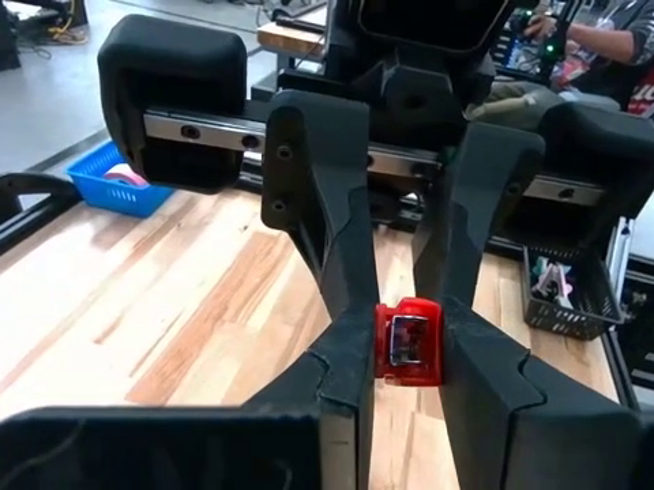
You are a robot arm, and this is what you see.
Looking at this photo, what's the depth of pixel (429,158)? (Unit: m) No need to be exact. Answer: 0.16 metres
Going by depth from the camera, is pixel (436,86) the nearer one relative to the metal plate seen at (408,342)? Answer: no
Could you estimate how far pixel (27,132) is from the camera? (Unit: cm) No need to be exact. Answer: 266 centimetres
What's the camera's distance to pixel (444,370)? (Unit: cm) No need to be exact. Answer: 9 centimetres
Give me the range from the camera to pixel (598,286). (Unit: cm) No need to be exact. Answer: 55 centimetres
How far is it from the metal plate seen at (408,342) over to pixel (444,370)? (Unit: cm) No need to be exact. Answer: 1 centimetre
